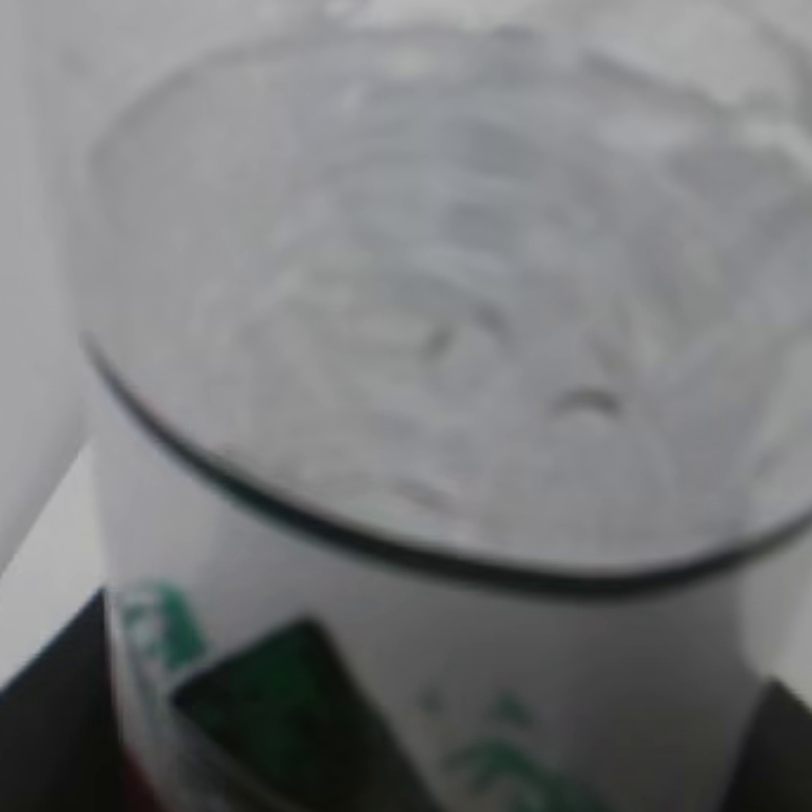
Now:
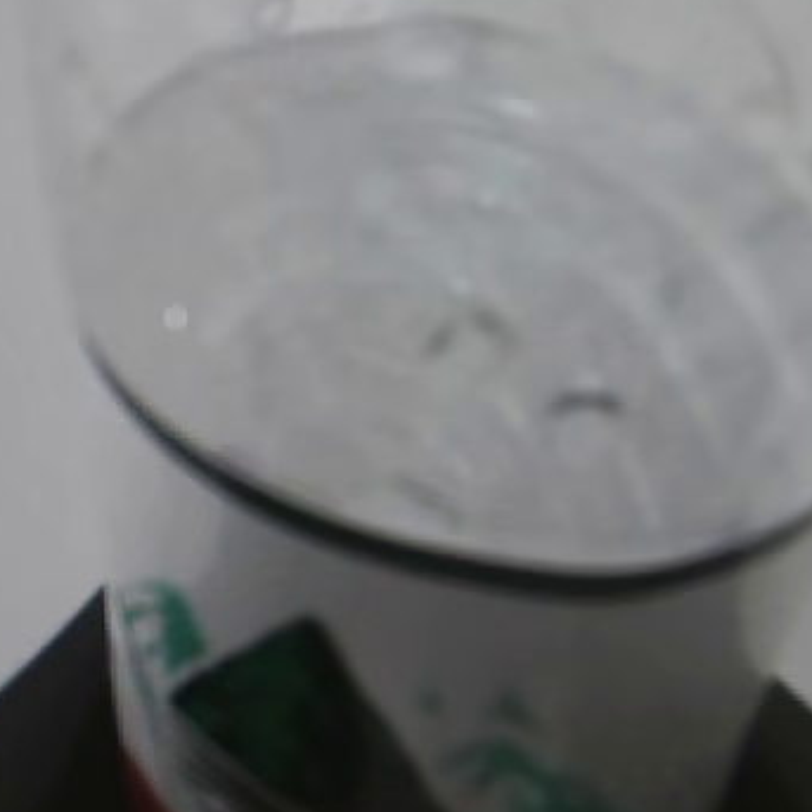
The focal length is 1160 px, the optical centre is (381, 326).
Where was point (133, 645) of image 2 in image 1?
on the gripper
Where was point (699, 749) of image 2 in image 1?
on the gripper
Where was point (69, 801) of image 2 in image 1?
on the gripper
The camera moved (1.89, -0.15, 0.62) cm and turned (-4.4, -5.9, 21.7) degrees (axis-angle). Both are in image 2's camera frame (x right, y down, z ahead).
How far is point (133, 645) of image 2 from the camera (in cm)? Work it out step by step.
Same point in image 1: it moves with the camera, so can't triangulate
Depth by eye ≈ 10.1 cm
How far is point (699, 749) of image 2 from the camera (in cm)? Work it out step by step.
Same point in image 1: it moves with the camera, so can't triangulate
Depth by eye ≈ 9.3 cm
